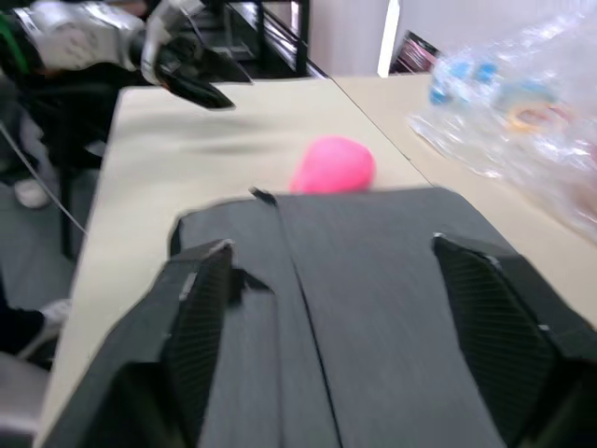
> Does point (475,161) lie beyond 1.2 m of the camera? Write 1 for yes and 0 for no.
0
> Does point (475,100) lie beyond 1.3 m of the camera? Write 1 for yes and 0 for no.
0
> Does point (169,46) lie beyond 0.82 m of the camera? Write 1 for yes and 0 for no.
0
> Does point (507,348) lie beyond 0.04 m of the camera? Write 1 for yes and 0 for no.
1
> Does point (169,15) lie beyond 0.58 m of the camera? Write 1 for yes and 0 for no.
0
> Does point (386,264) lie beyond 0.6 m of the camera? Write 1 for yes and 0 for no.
0
